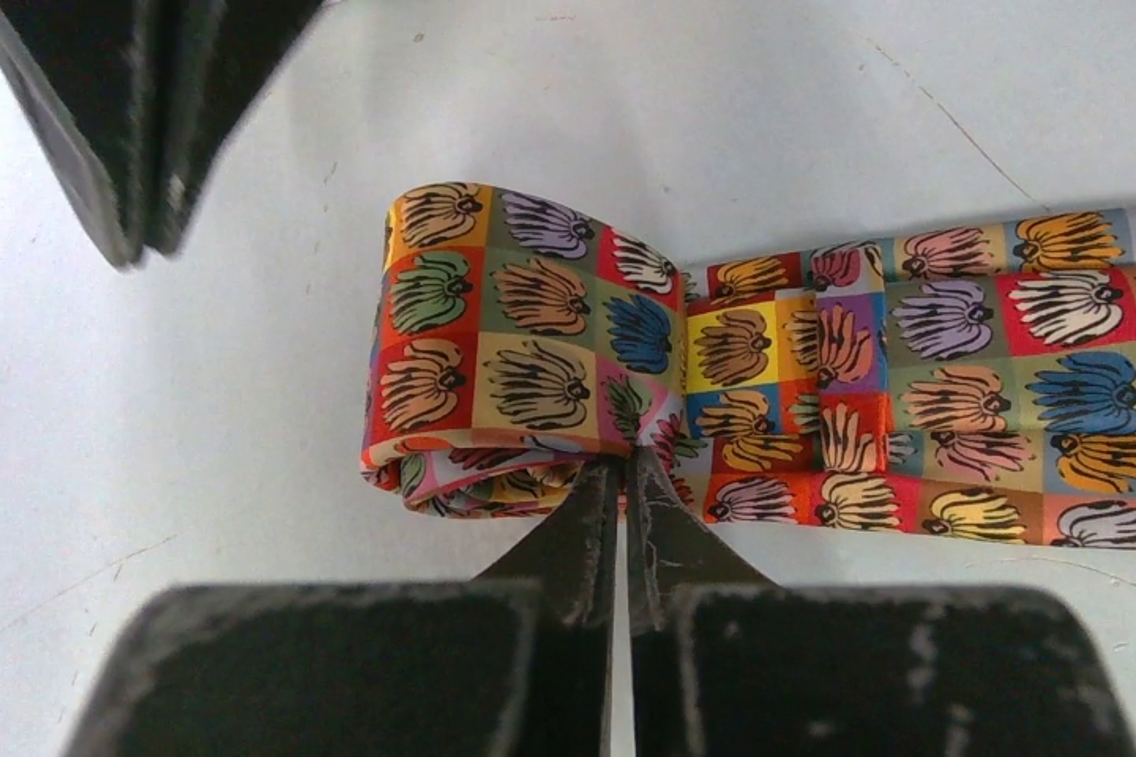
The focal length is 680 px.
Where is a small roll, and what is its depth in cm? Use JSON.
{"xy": [499, 339], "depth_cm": 12.7}
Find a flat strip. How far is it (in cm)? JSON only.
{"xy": [1035, 396], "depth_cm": 12.7}
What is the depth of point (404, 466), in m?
0.136
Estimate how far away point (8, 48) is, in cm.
10.5
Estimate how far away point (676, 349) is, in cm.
15.2
